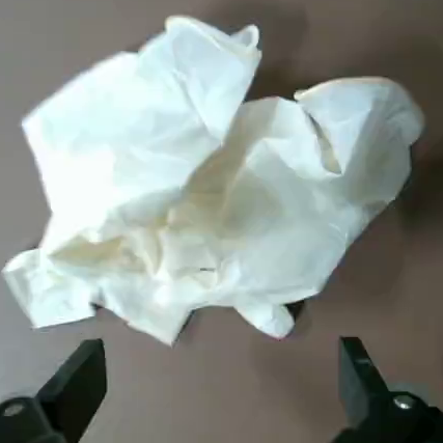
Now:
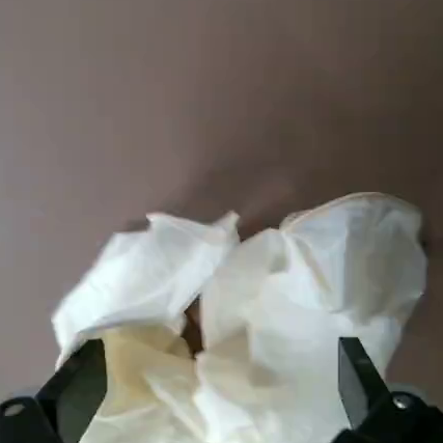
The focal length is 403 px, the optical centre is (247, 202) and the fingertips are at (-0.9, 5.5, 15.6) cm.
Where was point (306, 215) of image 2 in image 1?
[334, 82]
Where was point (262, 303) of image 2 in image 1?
[251, 162]
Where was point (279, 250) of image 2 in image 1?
[286, 118]
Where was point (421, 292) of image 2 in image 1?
[394, 197]
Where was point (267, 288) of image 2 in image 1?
[260, 150]
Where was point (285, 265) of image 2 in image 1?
[288, 131]
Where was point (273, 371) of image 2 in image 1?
[244, 223]
